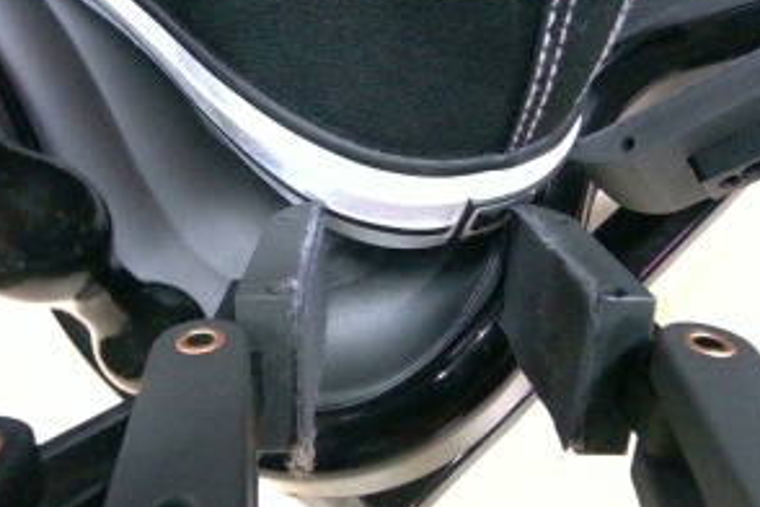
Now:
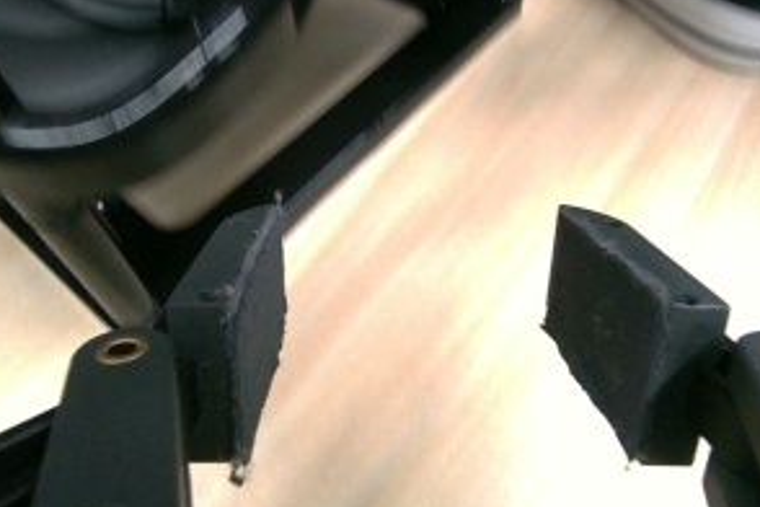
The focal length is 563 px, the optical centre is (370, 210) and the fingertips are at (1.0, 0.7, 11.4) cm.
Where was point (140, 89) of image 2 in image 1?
[420, 347]
